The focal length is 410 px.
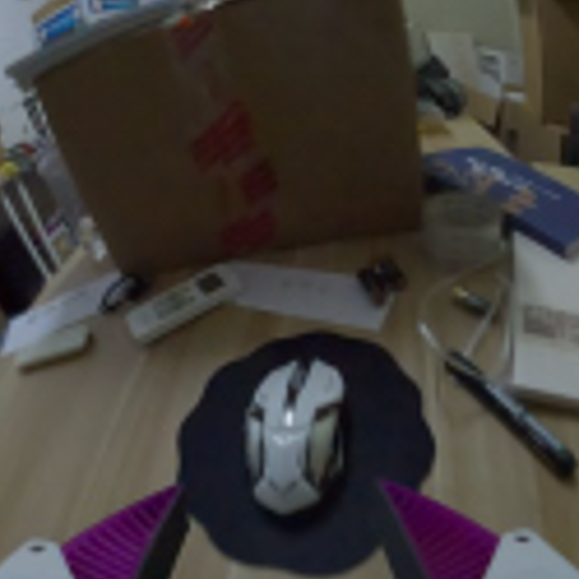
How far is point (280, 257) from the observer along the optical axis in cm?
50.2

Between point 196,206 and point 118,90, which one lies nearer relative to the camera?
point 118,90

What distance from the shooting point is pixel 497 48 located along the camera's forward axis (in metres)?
2.647

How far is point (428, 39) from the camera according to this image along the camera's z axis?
2512mm

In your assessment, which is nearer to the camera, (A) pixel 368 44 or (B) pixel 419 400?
(B) pixel 419 400

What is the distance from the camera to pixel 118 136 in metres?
0.408

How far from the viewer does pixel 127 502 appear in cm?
26.9

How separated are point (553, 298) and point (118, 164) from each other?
489 millimetres

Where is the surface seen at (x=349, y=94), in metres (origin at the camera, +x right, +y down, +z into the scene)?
(0.065, -0.206, 0.390)

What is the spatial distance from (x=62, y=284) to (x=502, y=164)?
2.441ft

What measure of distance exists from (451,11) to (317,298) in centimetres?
346.4

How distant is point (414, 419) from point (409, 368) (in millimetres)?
53

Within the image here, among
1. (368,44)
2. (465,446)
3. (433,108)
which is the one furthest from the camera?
(433,108)

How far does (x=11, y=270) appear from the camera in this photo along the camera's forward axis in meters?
1.868

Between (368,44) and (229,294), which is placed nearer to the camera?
(368,44)

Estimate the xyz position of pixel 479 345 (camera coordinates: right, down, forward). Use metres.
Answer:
(0.170, 0.046, 0.332)

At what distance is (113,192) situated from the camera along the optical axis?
1.481 ft

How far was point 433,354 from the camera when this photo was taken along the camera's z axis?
335 millimetres

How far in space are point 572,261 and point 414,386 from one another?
25.2 cm

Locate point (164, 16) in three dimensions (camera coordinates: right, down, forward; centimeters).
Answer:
(-13.4, -31.5, 36.2)

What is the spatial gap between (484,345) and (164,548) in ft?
1.018

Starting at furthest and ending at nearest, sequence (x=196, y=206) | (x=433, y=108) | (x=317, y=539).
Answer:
(x=433, y=108) → (x=196, y=206) → (x=317, y=539)

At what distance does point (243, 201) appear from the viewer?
466 mm
